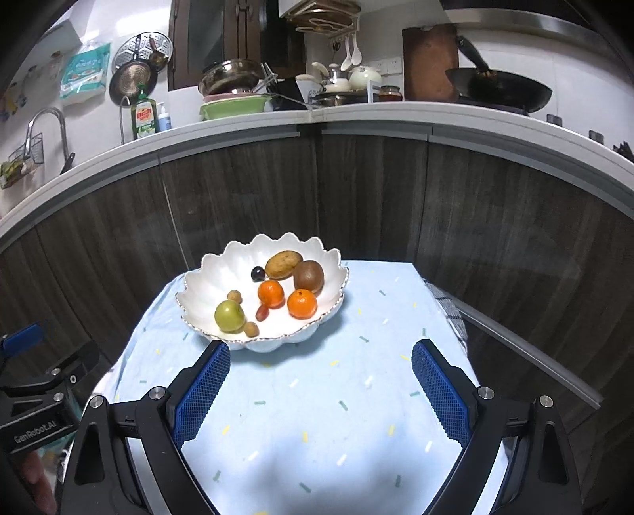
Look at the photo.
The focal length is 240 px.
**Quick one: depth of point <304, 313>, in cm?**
about 37.1 cm

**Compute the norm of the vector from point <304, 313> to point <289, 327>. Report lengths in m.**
about 0.032 m

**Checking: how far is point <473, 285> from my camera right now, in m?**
about 0.423 m

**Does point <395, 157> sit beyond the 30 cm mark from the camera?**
yes

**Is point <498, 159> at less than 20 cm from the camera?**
no

